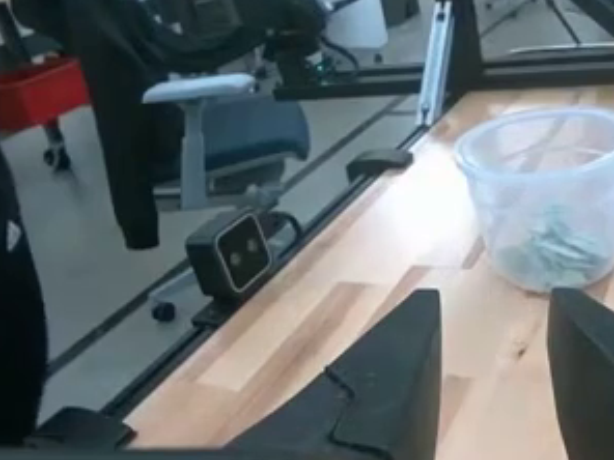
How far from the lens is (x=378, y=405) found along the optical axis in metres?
0.068

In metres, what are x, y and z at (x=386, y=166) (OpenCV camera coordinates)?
(0.076, -0.059, 0.625)

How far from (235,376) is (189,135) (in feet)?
4.626

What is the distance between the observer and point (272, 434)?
0.064m

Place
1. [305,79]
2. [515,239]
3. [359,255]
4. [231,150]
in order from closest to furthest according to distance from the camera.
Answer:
1. [515,239]
2. [359,255]
3. [305,79]
4. [231,150]

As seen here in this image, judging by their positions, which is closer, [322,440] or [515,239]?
[322,440]

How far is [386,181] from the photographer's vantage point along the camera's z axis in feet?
1.959

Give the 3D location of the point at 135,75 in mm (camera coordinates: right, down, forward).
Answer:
(-391, -365, 1666)

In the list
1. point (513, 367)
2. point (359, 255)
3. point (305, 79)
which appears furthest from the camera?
point (305, 79)

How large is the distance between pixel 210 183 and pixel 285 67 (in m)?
0.922

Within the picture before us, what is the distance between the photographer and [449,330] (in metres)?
0.378

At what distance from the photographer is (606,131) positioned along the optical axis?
37.3 cm

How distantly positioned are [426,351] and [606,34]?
0.767 meters

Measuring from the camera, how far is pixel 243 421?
0.359 metres

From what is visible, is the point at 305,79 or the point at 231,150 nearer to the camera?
the point at 305,79

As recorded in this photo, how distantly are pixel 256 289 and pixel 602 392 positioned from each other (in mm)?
402

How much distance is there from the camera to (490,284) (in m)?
0.407

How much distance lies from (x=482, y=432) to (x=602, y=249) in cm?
13.5

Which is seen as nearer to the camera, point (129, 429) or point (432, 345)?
point (432, 345)

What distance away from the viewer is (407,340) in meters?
0.084

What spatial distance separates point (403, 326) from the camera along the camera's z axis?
0.089m

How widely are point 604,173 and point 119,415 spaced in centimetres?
29.0

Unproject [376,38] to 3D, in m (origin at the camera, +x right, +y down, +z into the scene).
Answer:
(0.505, -1.374, 4.771)
